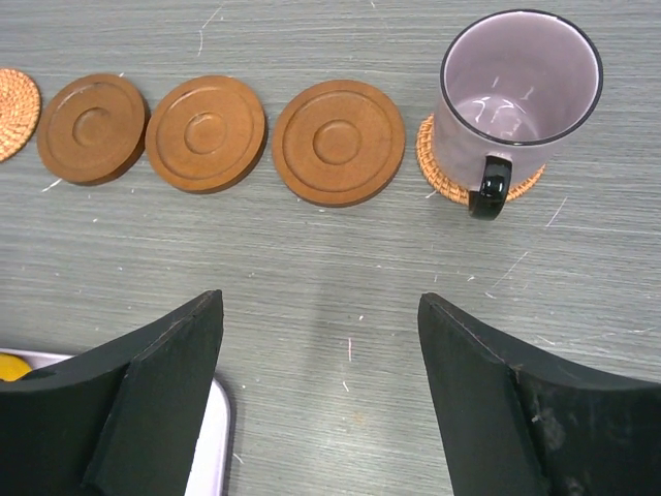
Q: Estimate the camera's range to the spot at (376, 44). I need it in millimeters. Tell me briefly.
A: The camera sees the spot at (376, 44) at a depth of 354 millimeters.
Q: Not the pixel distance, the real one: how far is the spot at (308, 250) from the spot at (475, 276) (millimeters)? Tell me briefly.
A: The distance from the spot at (308, 250) to the spot at (475, 276) is 128 millimeters.
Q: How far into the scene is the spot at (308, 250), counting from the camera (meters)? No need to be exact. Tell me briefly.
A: The distance between the lens and the spot at (308, 250) is 0.32 meters.
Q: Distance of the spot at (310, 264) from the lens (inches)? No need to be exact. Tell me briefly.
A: In this image, the depth of the spot at (310, 264) is roughly 13 inches.
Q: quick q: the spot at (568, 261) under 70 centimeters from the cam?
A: yes
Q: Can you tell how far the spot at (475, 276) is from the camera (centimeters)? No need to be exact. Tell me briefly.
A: The estimated depth of the spot at (475, 276) from the camera is 30 centimeters.
